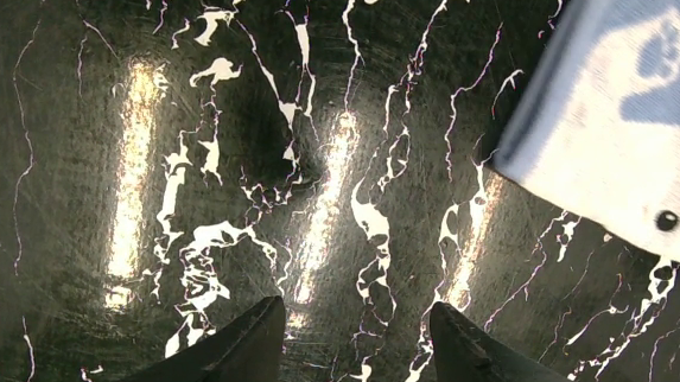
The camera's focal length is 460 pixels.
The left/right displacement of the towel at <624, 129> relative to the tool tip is 145 mm right.
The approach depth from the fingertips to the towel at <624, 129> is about 135 mm.
